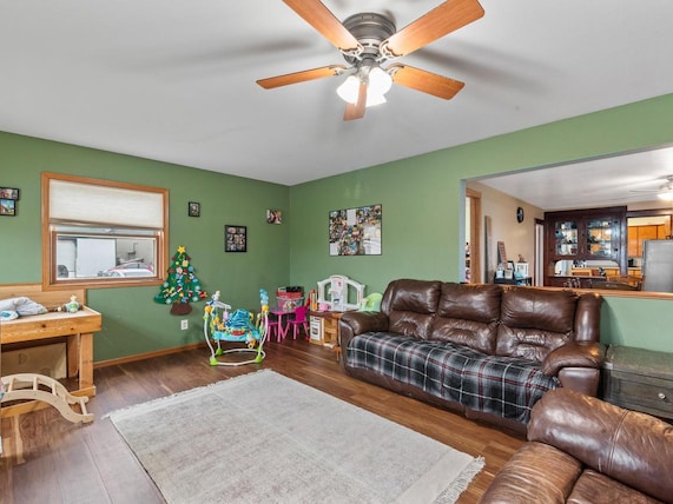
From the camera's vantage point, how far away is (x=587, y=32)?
1782 mm

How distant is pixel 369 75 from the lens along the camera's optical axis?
179cm

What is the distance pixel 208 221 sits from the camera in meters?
4.79

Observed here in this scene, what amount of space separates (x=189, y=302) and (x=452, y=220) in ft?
11.5

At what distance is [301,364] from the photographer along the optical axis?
3909 millimetres

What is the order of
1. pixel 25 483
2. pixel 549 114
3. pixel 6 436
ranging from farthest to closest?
pixel 549 114 > pixel 6 436 > pixel 25 483

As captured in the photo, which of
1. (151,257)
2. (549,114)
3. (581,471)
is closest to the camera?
(581,471)

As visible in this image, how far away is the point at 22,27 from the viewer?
182 centimetres

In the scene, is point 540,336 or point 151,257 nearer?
point 540,336

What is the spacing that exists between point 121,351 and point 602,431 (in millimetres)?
4508

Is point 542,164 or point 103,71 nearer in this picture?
point 103,71

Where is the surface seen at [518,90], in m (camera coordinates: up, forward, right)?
(1.18, 2.43, 1.33)

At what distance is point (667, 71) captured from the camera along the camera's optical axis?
2.13 metres

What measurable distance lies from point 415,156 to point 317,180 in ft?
5.93

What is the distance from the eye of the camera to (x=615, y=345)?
8.78ft

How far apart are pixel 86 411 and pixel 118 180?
8.27 feet

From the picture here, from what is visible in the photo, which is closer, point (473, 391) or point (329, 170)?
point (473, 391)

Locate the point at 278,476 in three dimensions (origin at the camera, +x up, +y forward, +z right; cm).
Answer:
(-131, 197, -33)

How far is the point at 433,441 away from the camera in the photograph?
2.31 meters

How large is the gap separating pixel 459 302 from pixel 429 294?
329mm

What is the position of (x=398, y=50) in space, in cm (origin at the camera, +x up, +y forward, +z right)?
(99, 164, 31)

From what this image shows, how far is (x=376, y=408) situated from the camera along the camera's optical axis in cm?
282

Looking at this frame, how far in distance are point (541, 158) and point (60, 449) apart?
4.38 metres
